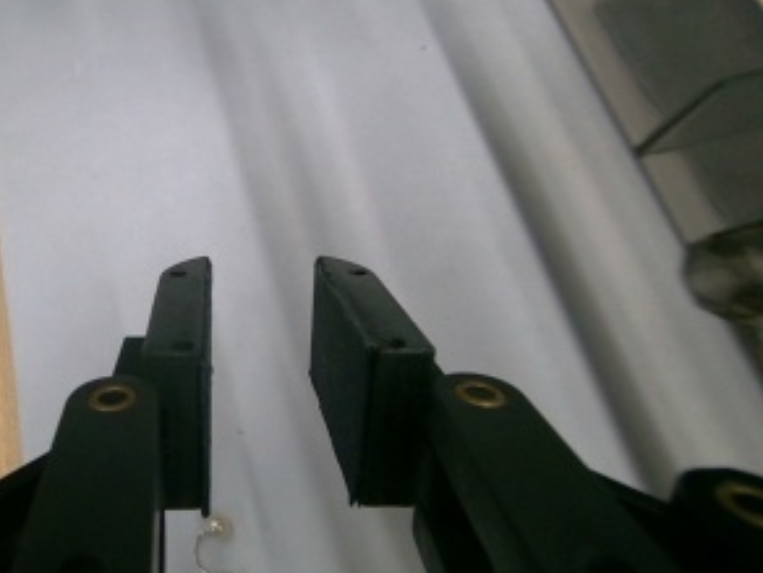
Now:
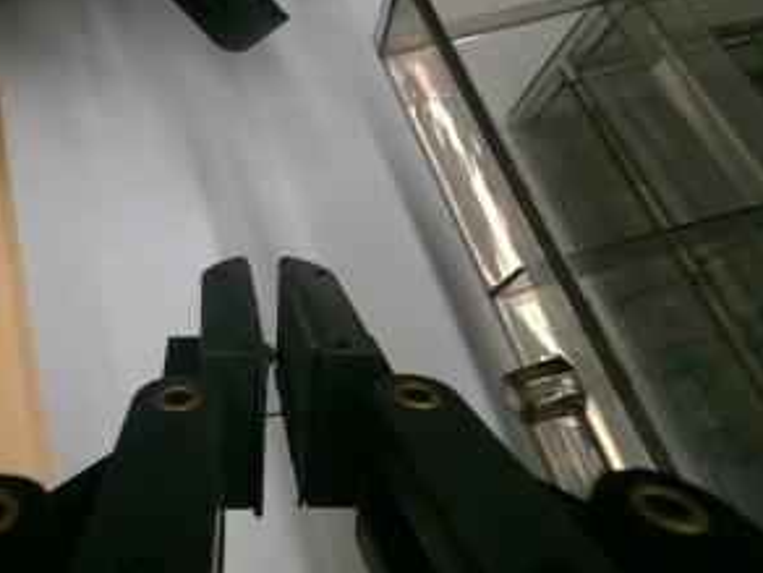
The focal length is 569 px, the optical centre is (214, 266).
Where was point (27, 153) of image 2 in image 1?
[1, 31]
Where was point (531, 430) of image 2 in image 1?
[747, 326]
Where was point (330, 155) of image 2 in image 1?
[374, 40]
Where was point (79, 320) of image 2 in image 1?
[58, 228]
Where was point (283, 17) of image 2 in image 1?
moved
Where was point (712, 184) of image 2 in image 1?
out of view
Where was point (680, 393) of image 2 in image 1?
out of view
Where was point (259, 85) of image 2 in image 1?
out of view
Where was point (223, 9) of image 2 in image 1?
moved
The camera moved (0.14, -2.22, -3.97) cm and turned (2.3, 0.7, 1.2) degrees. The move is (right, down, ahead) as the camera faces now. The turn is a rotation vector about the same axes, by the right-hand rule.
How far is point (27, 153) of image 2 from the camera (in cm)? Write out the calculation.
Same point in image 1: (1, 31)
Lens distortion: small
With the camera's turn undone = (1, 31) rotated by (-2.3, -0.7, -1.2) degrees = (-8, 61)
Disparity in y = 61 - 153 = -92 px
Pixels from centre = 61 - 266 = -205 px
Depth = (focal length × move down - pixels from centre × move ahead) / disparity = (569 × (-2.22) - (-205) × (-3.97)) / (-92) = (-1263.18 - 813.85) / (-92) = -2077.03 / (-92) = 22.6 cm
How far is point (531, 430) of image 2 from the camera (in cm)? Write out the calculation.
Same point in image 1: (747, 326)
Lens distortion: small
With the camera's turn undone = (747, 326) rotated by (-2.3, -0.7, -1.2) degrees = (738, 337)
Disparity in x = 738 - 531 = 207 px
Pixels from centre = 738 - 214 = 524 px
Depth = (focal length × move right - pixels from centre × move ahead) / disparity = (569 × 0.14 - 524 × (-3.97)) / 207 = (79.66 - (-2080.28)) / 207 = 2159.94 / 207 = 10.4 cm
